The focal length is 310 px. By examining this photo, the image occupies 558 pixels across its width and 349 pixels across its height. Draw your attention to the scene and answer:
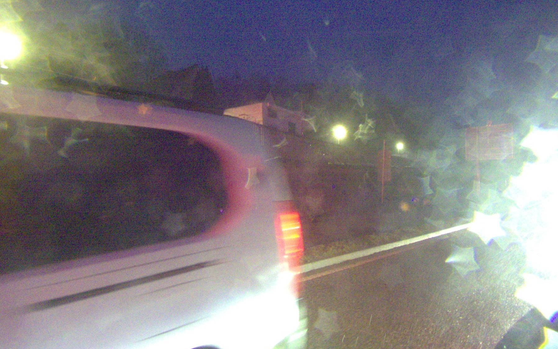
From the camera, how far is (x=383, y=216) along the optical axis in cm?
1058

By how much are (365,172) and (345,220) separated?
32.9 ft

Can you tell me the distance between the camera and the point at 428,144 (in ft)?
184

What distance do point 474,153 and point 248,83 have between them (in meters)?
27.8

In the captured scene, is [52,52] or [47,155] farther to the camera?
[52,52]

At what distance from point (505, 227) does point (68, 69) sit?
1118 cm

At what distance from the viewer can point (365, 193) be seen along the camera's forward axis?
18.2 m

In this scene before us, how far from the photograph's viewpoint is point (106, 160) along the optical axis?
1.20 m

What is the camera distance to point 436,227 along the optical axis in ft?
27.4

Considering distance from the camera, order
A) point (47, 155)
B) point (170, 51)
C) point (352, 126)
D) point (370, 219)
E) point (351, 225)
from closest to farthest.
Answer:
point (47, 155)
point (170, 51)
point (351, 225)
point (370, 219)
point (352, 126)

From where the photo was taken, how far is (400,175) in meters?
28.5

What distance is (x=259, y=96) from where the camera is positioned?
1.75 metres

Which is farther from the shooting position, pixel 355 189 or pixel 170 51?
pixel 355 189

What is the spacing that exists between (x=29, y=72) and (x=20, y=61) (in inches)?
2.3

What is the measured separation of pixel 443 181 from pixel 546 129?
59.9 ft

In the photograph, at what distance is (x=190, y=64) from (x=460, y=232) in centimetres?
894

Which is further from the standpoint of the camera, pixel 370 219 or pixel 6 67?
pixel 370 219

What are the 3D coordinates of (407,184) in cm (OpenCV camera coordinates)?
(1304, 96, 3139)

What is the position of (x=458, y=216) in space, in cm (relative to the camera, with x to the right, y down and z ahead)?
(599, 135, 1040)

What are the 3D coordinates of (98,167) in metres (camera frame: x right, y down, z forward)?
(-0.70, -0.02, 1.19)

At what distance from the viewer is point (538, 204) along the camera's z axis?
17.0m

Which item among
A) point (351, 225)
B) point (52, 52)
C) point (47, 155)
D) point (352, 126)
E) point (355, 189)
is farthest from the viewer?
point (352, 126)

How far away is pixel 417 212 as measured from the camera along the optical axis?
11923mm
